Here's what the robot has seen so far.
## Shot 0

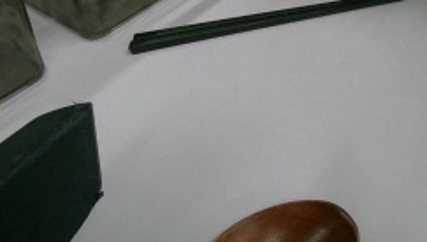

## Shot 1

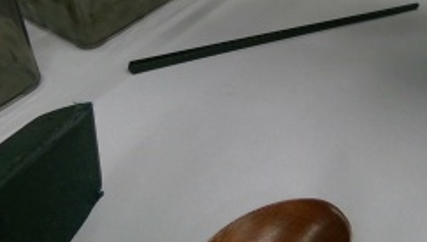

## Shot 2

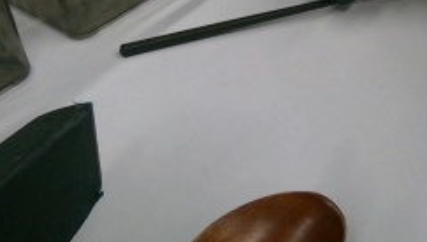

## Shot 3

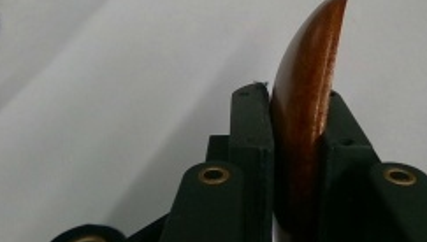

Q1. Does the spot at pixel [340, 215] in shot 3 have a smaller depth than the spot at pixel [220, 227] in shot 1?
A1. Yes

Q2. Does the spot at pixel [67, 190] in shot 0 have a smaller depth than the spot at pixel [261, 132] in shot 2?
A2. Yes

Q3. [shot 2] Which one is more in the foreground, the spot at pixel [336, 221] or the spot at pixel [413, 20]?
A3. The spot at pixel [336, 221]

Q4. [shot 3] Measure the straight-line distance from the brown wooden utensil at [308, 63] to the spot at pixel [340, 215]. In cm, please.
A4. 3.3 cm

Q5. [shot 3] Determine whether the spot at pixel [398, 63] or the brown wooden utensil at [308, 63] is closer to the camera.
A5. The brown wooden utensil at [308, 63]

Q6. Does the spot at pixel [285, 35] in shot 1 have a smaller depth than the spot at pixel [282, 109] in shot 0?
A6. No

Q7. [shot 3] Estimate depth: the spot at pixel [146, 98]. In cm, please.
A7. 17.1 cm

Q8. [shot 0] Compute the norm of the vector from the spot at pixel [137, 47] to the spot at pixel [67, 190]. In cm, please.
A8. 16.3 cm

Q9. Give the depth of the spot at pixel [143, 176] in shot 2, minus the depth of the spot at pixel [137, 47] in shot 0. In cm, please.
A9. -5.2 cm

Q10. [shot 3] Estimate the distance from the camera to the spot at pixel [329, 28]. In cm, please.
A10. 8.5 cm

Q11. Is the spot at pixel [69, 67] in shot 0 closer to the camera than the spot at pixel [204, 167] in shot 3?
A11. No

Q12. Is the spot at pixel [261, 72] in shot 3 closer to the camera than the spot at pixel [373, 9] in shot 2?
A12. Yes

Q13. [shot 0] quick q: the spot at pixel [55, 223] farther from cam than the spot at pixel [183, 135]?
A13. No

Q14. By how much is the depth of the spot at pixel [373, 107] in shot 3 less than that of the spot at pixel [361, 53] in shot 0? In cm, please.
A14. 6.7 cm

